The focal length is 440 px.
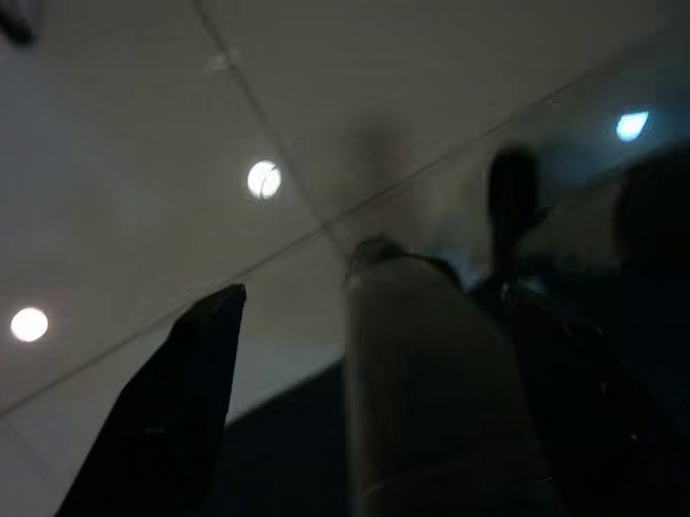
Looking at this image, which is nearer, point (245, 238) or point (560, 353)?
point (560, 353)

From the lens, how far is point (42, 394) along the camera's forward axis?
1.996 feet

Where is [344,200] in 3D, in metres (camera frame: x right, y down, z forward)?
(-0.010, -0.079, 0.599)

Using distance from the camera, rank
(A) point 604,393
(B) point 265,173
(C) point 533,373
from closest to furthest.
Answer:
(A) point 604,393 < (C) point 533,373 < (B) point 265,173

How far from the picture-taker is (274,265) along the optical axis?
605mm

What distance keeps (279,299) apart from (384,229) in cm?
17.5

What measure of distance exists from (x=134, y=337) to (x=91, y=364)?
0.073 meters

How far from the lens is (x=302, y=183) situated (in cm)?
59.4

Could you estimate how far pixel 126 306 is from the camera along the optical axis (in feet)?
1.974

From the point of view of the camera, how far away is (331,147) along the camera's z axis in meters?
0.590

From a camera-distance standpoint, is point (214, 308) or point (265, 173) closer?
point (214, 308)

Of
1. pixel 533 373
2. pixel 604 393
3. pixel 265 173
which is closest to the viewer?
pixel 604 393

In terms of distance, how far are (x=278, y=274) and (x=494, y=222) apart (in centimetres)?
30.9

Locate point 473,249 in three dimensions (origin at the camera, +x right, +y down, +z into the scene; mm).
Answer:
(171, -13, 616)

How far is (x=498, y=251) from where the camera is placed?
2.029ft

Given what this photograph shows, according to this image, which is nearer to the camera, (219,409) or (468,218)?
(219,409)

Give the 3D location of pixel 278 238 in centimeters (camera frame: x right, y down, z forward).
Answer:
(-10.0, -2.7, 60.0)

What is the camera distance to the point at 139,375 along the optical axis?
0.251 feet

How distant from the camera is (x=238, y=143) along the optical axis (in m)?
0.579

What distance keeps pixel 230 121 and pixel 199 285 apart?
22.6 centimetres

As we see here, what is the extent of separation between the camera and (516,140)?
60.3cm

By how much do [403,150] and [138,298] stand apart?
0.418 metres

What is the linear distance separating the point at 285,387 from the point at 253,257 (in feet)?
0.614
